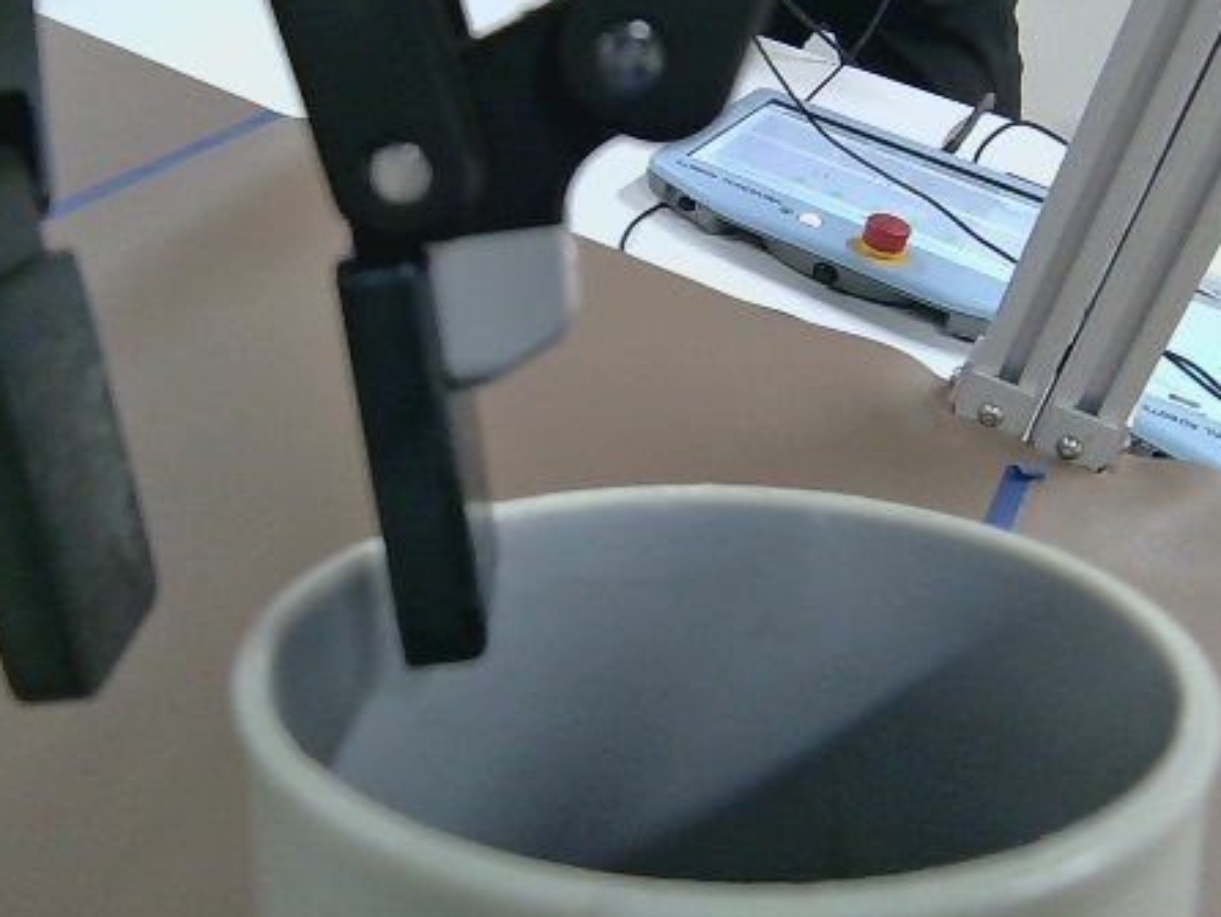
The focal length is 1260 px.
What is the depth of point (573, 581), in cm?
14.9
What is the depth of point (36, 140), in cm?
11.9
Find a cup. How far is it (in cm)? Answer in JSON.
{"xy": [784, 754], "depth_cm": 15.4}
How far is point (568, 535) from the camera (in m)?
0.148
